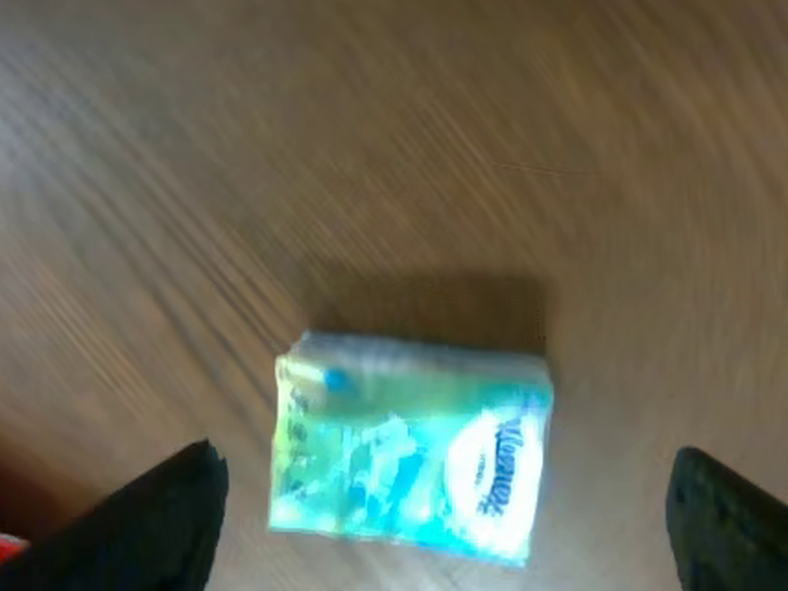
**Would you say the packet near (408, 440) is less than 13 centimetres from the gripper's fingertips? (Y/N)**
Y

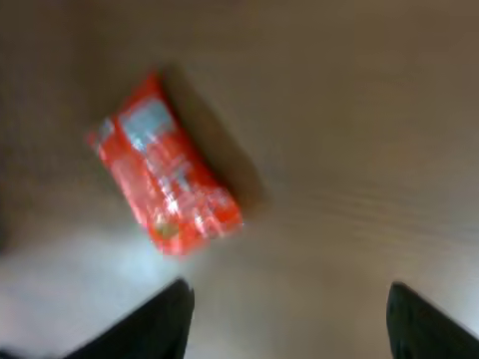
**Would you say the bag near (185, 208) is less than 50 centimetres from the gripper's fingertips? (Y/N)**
Y

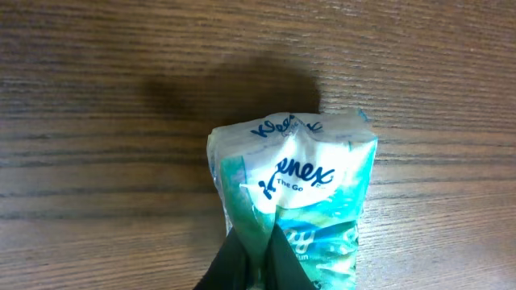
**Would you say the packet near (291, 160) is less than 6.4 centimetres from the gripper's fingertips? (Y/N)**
Y

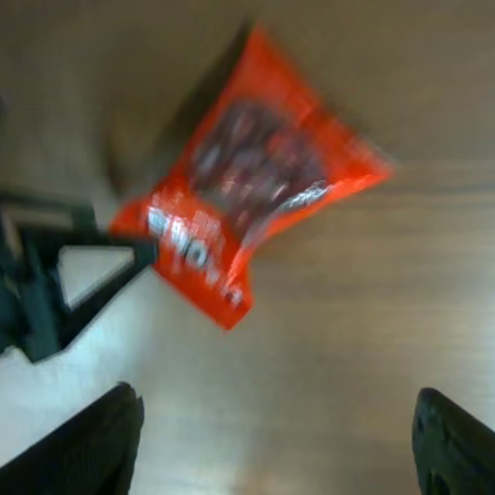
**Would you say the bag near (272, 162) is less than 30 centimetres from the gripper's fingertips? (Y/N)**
Y

